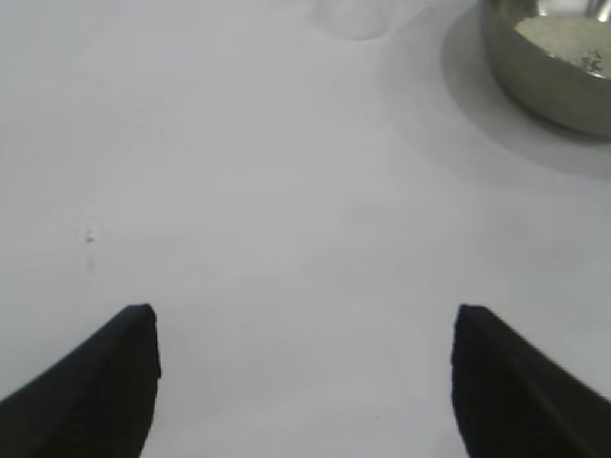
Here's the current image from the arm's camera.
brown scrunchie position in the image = Brown scrunchie not found
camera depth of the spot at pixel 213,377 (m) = 0.35
